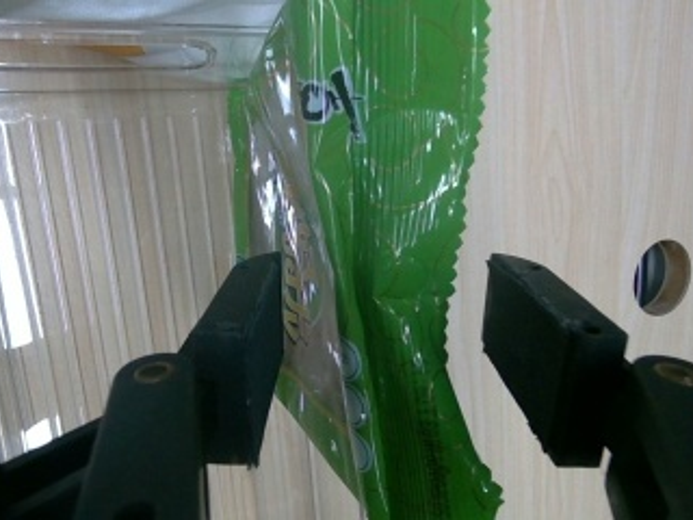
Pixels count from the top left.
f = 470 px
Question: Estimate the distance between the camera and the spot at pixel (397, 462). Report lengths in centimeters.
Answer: 8.4 cm.

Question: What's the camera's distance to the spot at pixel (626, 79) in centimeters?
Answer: 26.8 cm.

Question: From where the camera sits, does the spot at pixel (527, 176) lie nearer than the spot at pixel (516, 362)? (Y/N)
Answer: N.

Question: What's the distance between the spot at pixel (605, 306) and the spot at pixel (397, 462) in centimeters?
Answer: 25.2 cm.

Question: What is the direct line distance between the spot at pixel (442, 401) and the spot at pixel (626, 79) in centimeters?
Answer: 26.9 cm.

